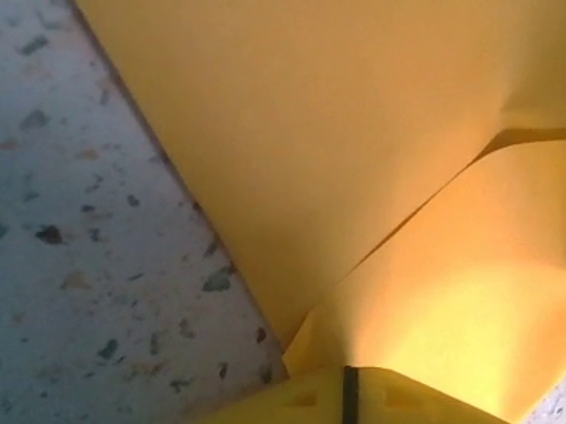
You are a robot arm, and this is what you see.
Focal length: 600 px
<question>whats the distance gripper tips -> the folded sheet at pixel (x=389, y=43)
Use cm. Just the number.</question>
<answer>5.5</answer>
